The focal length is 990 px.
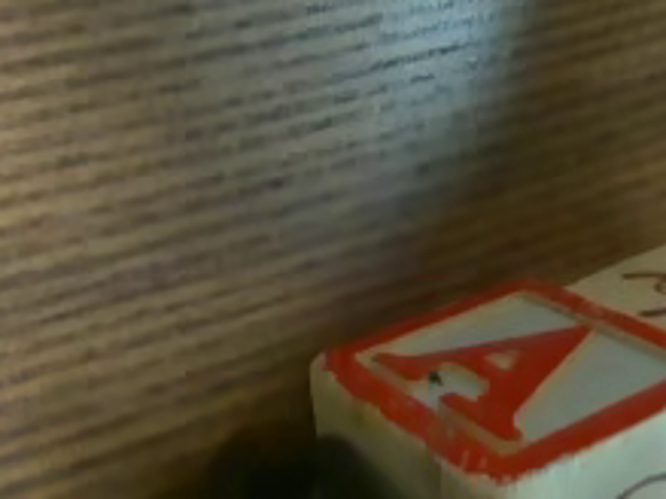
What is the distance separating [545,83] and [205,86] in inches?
1.61

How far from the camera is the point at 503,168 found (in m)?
0.109

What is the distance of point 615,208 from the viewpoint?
11.9cm

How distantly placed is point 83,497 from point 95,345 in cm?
1.5

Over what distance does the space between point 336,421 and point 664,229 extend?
54 mm

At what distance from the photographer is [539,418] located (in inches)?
3.35

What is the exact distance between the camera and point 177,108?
0.088 m

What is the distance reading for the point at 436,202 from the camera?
10.6 centimetres

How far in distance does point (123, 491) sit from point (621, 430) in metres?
0.046

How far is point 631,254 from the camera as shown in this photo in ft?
0.403

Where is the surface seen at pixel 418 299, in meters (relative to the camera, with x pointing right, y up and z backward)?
(0.009, -0.005, -0.108)

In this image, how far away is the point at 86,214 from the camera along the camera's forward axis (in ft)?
0.283

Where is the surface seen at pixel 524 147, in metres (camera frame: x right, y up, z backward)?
(0.021, 0.011, -0.110)

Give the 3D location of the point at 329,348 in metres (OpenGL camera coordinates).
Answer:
(0.000, -0.010, -0.103)

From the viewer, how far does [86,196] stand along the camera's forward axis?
0.086 m

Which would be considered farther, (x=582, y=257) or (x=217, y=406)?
(x=582, y=257)

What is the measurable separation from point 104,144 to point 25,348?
0.019 metres

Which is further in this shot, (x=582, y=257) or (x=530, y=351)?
(x=582, y=257)

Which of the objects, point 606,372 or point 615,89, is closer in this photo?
point 606,372

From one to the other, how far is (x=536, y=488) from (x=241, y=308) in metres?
0.033

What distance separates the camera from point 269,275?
9.7cm
